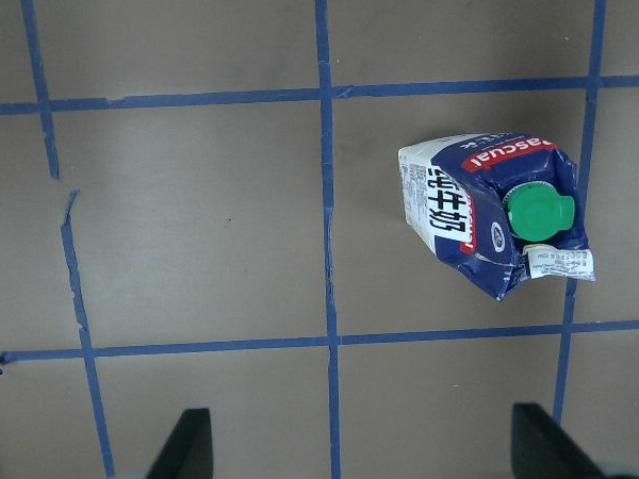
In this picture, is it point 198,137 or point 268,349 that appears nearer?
point 198,137

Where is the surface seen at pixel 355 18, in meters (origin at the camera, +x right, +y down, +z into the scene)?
(0.030, -0.187, 0.418)

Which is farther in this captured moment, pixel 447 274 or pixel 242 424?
pixel 242 424

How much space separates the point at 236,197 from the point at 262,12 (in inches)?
6.32

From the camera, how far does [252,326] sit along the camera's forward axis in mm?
494

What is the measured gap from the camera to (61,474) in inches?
21.13

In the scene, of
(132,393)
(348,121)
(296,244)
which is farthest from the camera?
(132,393)

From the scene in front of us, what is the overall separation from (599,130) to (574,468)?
0.421 m

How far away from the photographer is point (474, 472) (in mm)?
549

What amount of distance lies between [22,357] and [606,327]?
592mm

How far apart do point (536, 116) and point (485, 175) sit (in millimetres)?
209

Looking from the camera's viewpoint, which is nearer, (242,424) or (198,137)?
(198,137)

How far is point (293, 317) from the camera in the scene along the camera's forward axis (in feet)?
1.616

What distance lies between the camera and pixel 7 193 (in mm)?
452

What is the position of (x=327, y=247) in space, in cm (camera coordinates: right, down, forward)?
(0.8, 0.8, 47.4)

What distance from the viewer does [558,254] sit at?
0.901 ft

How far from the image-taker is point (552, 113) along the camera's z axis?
44.4 cm

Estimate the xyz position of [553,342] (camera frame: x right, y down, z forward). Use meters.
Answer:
(0.240, 0.106, 0.507)

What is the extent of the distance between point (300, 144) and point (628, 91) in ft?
0.977

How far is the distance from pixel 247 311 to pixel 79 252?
0.168m

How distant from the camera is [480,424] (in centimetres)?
53.2

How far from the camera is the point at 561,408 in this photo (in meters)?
0.529

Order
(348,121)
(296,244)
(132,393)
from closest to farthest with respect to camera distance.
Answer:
(348,121), (296,244), (132,393)
